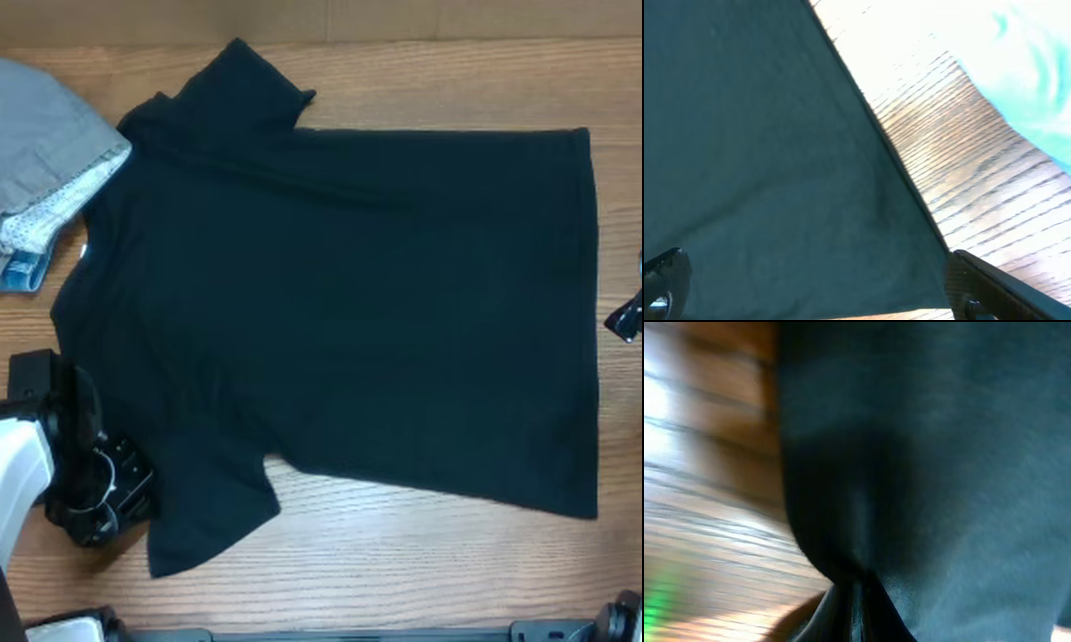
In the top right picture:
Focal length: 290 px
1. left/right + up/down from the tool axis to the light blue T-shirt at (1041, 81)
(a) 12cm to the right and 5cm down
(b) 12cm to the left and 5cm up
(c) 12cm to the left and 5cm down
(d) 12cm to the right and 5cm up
d
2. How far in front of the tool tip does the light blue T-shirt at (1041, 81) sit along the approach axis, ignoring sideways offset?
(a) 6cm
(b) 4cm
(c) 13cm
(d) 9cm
d
